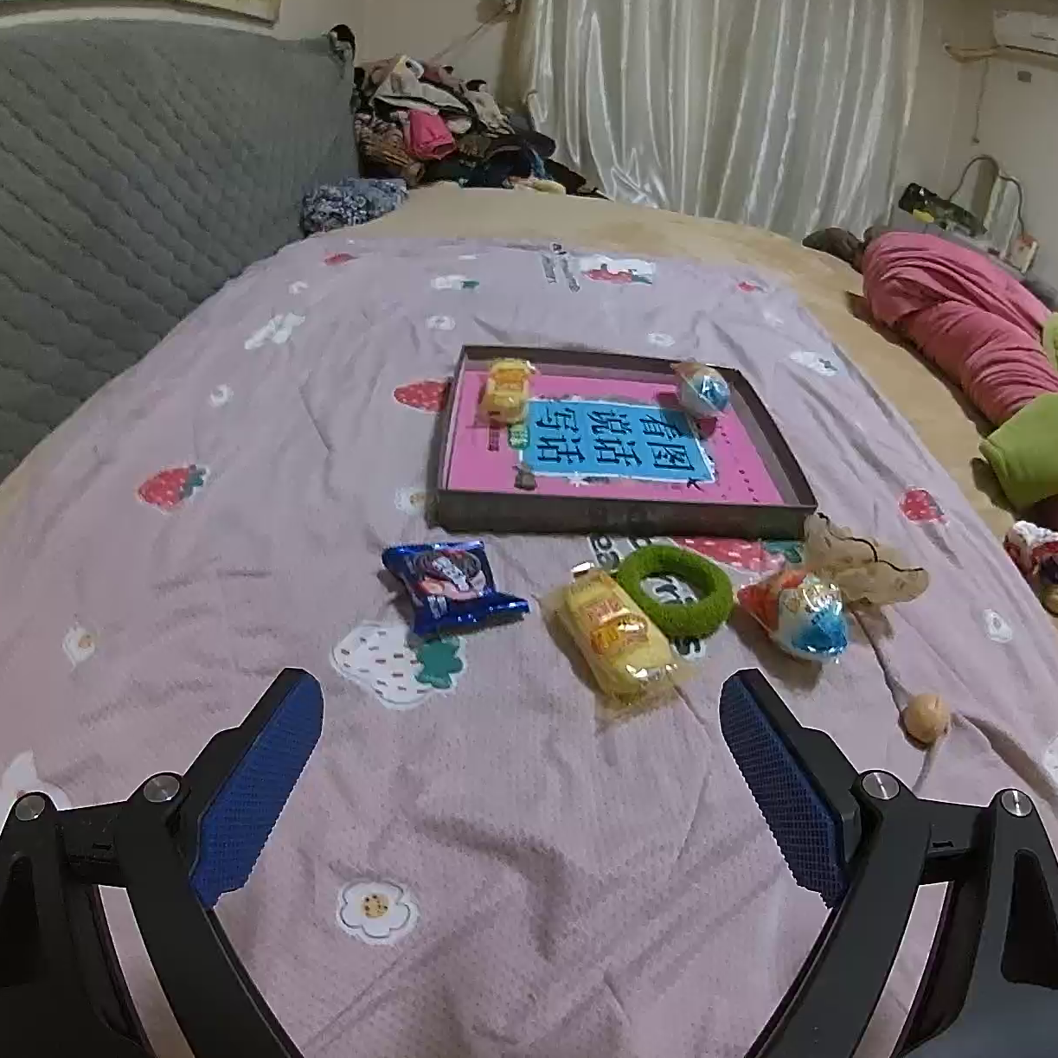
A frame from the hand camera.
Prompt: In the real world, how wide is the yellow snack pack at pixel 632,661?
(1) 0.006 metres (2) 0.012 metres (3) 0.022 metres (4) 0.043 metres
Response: 4

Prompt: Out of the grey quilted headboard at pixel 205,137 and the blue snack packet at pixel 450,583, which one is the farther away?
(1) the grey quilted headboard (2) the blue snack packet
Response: 1

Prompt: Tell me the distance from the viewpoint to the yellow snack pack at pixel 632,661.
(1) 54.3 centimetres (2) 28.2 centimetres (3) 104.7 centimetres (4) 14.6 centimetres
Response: 2

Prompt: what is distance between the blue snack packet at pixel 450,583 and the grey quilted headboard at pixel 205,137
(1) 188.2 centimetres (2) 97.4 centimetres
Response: 2

